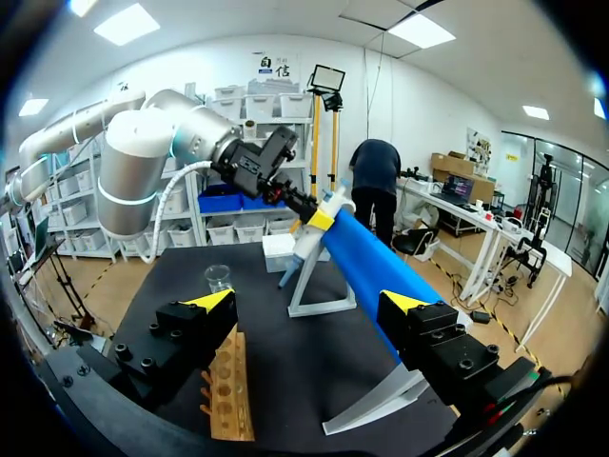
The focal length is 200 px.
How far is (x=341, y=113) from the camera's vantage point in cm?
219.3

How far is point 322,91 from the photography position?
147.9 centimetres

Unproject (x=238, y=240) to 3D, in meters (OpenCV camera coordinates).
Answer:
(-0.742, 0.190, 2.044)

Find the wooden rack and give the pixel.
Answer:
(229, 400)

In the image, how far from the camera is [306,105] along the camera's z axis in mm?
1618

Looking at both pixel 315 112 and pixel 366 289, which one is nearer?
pixel 366 289

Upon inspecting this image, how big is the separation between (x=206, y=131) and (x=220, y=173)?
0.07 meters

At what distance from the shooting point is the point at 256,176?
0.26 m

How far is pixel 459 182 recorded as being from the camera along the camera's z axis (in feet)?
5.16

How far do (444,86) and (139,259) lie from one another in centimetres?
531.8

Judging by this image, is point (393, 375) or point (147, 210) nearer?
point (393, 375)

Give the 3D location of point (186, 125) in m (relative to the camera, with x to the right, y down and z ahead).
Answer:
(-0.172, -0.138, 0.222)

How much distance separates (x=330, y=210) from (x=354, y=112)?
2418 mm

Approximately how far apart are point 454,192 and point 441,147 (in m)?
1.65

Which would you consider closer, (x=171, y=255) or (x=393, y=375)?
(x=393, y=375)

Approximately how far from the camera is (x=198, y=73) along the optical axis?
1.61 metres

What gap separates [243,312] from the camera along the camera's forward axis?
434mm

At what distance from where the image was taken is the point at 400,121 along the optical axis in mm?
2406
